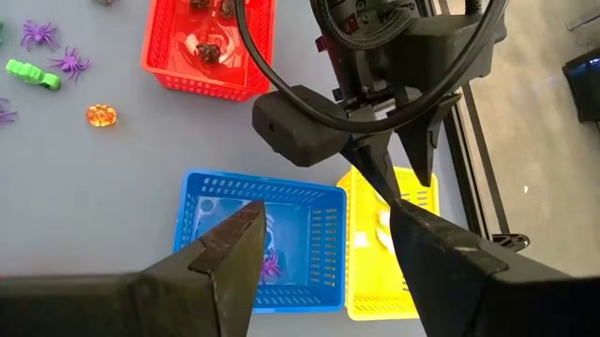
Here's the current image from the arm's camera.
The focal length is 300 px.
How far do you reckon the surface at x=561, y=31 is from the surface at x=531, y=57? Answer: ~0.52 meters.
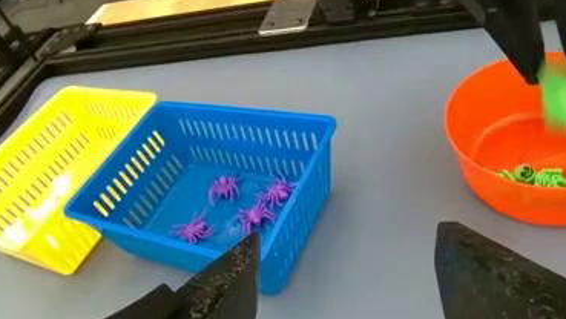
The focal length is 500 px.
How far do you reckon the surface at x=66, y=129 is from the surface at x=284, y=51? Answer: ~0.21 meters.
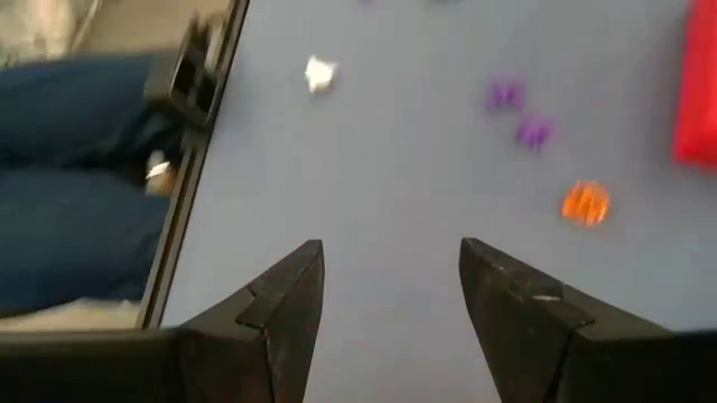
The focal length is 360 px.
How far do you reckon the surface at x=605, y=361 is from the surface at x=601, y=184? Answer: ~0.22 meters.
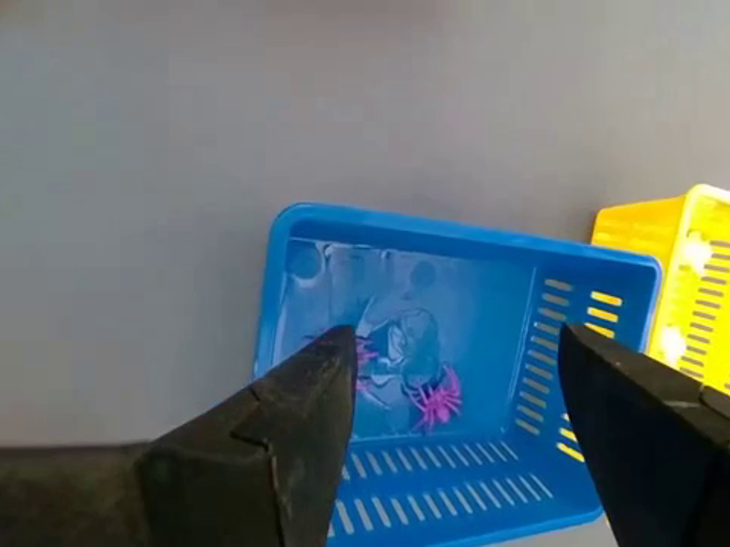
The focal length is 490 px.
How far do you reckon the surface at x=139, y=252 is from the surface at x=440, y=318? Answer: ~0.12 meters.
